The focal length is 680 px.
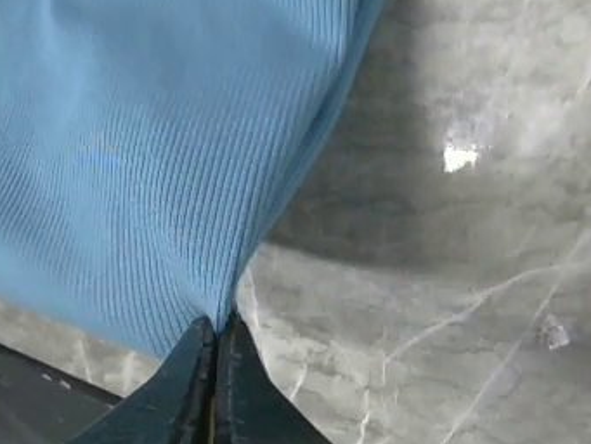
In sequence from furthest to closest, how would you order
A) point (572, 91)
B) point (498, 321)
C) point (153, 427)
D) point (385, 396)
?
point (385, 396) > point (498, 321) > point (572, 91) > point (153, 427)

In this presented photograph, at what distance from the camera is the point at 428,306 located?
0.596ft

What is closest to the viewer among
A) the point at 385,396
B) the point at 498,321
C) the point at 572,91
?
the point at 572,91

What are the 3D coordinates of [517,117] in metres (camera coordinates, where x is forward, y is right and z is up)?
(0.159, 0.050, 0.023)

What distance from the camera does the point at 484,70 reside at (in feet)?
0.523

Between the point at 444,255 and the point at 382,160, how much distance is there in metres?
0.029

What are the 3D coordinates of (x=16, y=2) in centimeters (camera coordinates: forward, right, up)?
(20.5, -8.6, 6.7)

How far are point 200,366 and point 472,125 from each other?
90 millimetres

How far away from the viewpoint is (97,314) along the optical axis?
168 mm

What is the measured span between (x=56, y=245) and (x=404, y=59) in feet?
0.326

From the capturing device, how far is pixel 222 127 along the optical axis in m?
0.157

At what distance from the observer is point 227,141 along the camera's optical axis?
15.5 cm

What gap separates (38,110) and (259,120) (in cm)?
7.2

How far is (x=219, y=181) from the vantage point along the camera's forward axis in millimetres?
151

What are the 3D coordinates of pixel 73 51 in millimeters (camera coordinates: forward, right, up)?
(185, -61, 47)

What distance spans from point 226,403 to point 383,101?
101 mm

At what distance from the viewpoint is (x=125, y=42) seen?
178 mm

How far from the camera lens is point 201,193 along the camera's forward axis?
0.152 metres

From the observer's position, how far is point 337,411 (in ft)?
0.678

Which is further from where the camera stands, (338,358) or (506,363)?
(338,358)

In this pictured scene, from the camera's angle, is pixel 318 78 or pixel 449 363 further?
pixel 449 363
